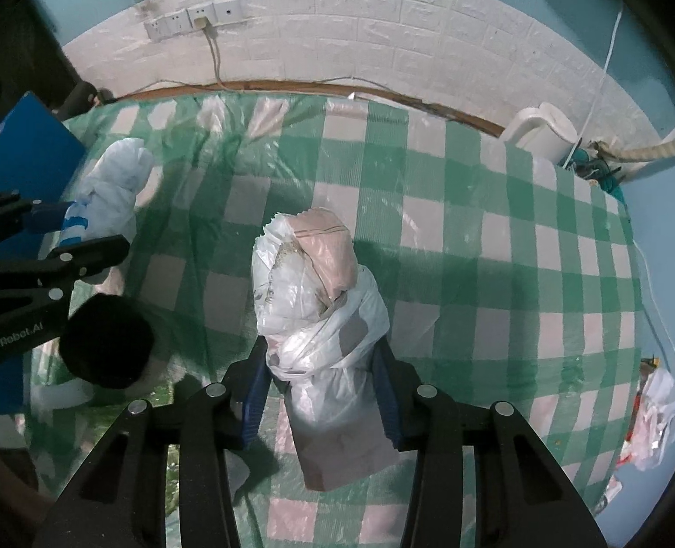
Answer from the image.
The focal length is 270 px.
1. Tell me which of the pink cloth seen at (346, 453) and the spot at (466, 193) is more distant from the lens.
the spot at (466, 193)
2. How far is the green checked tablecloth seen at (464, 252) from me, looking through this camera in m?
roughly 0.166 metres
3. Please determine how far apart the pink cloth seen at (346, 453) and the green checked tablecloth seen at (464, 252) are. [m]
roughly 0.140 metres
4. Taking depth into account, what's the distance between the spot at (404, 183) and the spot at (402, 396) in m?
roughly 0.138 metres
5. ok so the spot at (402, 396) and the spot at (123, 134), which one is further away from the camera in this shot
the spot at (123, 134)
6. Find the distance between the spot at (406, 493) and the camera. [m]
roughly 0.127 metres
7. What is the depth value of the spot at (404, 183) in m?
roughly 0.169 metres
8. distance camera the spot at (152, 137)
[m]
roughly 0.162 metres
